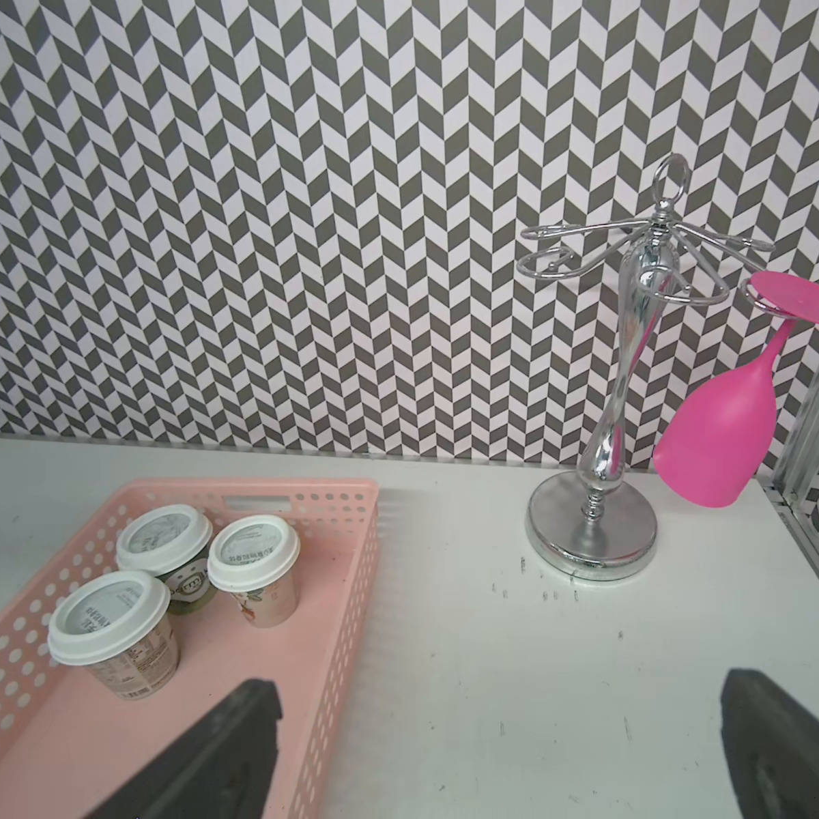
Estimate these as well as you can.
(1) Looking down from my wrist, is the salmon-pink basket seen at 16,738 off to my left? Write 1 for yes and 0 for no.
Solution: 1
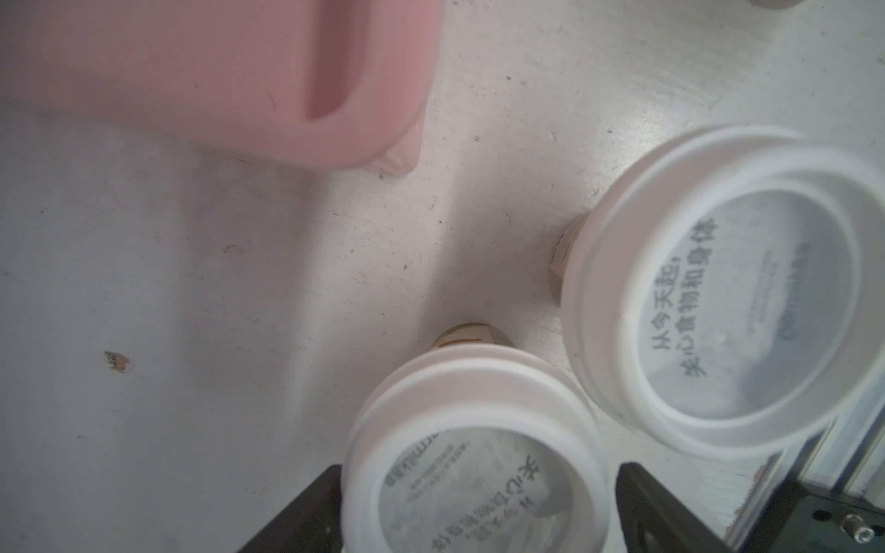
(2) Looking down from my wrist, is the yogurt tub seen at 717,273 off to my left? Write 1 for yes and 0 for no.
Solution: 0
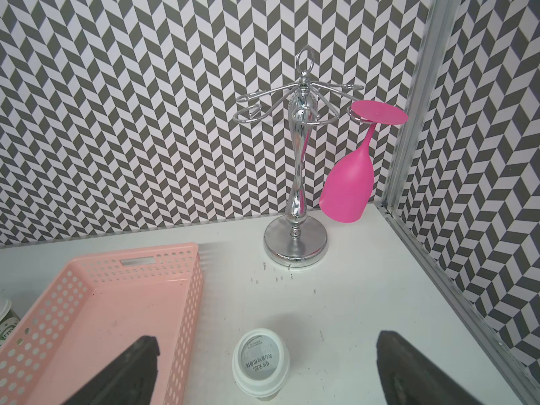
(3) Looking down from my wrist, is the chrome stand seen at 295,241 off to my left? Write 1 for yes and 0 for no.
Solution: 0
